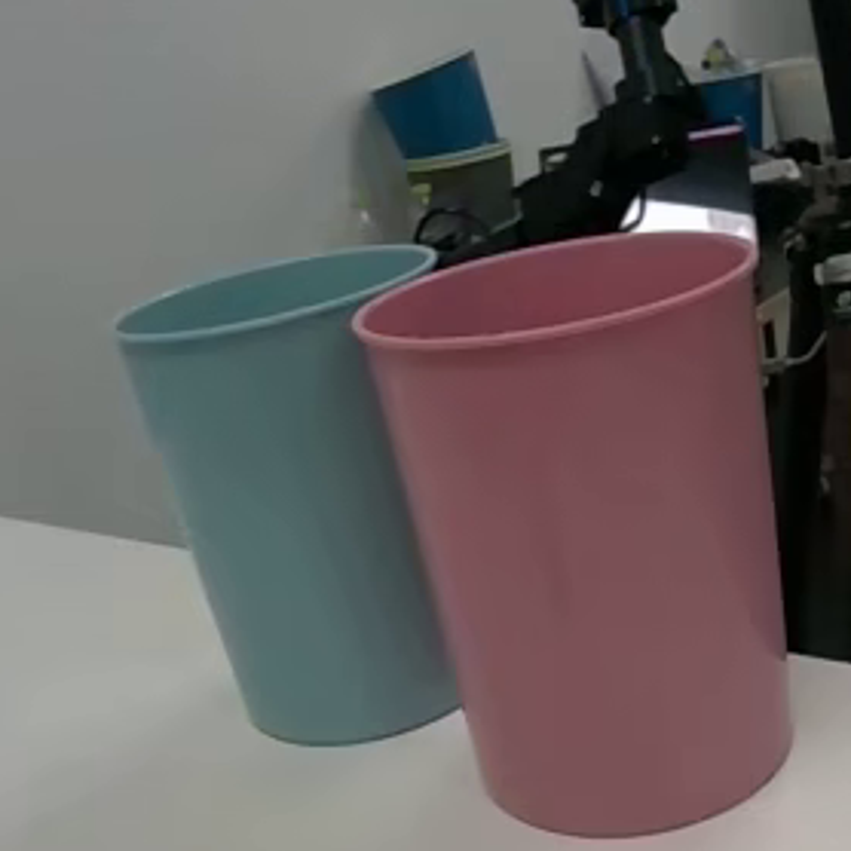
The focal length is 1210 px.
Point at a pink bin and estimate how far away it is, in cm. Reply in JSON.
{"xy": [592, 506], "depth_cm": 44.2}
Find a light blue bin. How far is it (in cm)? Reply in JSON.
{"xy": [277, 451], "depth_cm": 54.7}
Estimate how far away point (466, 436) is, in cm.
43.9
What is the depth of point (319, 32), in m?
2.02
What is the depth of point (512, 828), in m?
0.53
